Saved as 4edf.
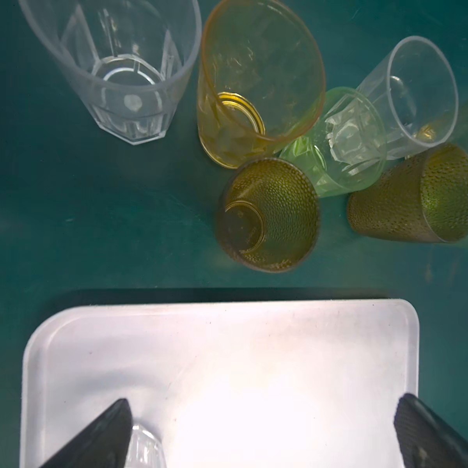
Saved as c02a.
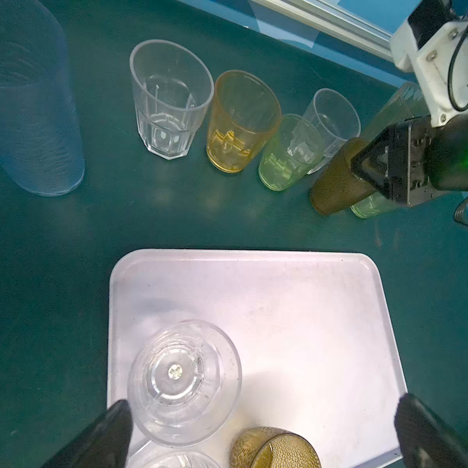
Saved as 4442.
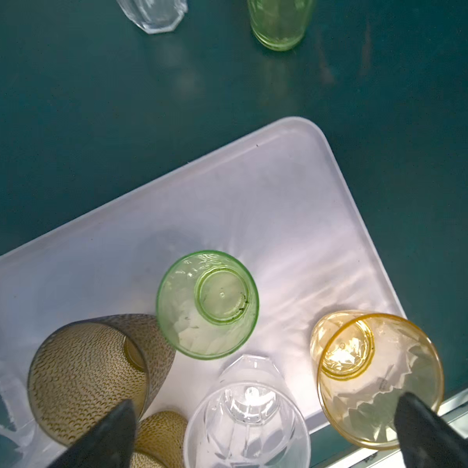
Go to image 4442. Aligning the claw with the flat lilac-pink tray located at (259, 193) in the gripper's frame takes 1 mm to the left and 23 mm up.
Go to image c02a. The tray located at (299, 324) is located 260 mm from the end effector's fingertips.
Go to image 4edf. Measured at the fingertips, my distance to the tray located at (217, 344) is 149 mm.
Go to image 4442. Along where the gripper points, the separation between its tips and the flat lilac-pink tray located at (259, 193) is 201 mm.
